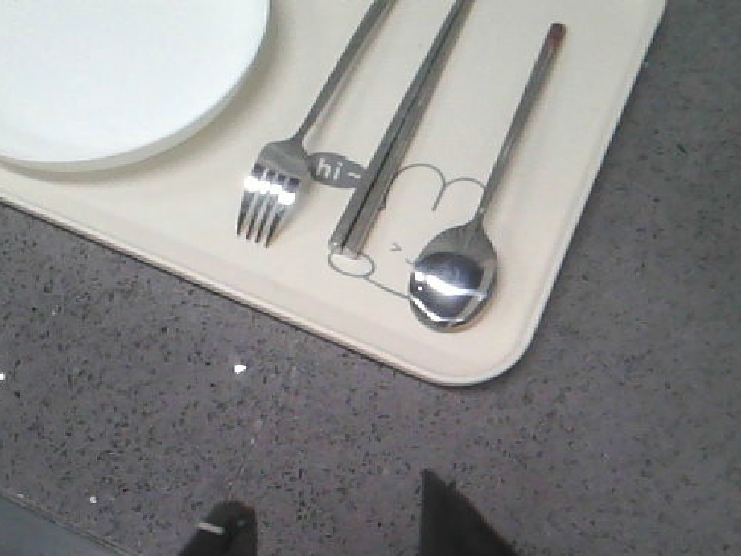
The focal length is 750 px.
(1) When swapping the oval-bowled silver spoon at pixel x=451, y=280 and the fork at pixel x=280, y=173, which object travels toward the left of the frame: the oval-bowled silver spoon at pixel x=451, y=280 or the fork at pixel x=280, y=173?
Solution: The oval-bowled silver spoon
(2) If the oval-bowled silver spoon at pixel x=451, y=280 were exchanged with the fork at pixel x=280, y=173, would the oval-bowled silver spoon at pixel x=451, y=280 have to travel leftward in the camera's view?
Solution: Yes
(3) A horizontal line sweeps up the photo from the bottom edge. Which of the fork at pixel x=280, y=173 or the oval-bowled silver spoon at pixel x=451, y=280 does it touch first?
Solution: The oval-bowled silver spoon
